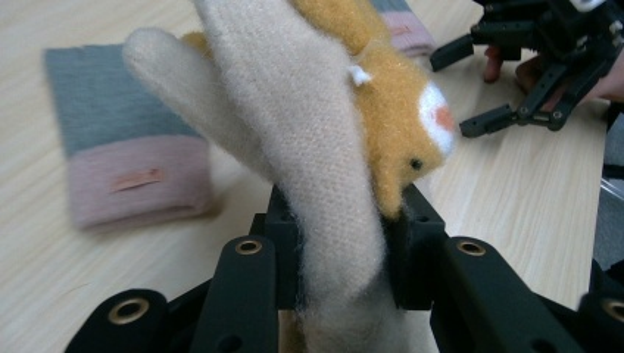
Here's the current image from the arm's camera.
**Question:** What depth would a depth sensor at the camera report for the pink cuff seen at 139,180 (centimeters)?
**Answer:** Roughly 19.0 cm from the viewpoint.

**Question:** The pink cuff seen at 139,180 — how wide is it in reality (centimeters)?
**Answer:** Approximately 5.6 cm.

